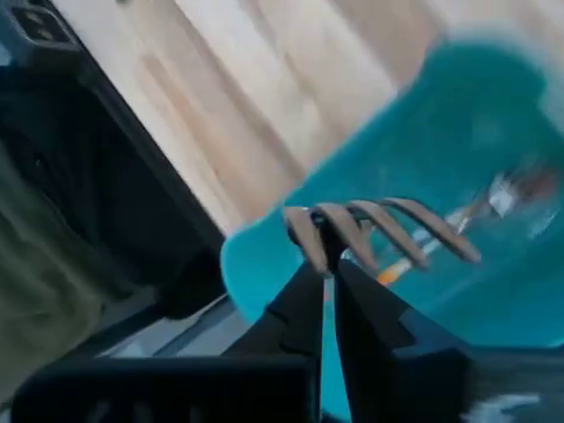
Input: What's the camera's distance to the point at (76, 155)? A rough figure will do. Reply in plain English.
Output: The camera sees the point at (76, 155) at a depth of 0.52 meters.
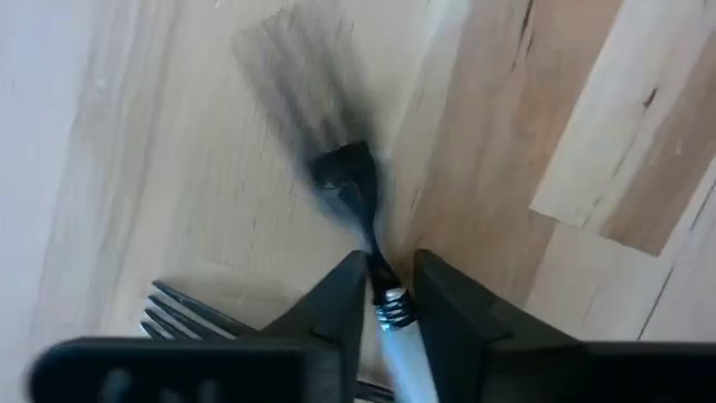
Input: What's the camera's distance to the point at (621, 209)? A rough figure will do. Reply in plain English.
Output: The camera sees the point at (621, 209) at a depth of 0.10 meters.
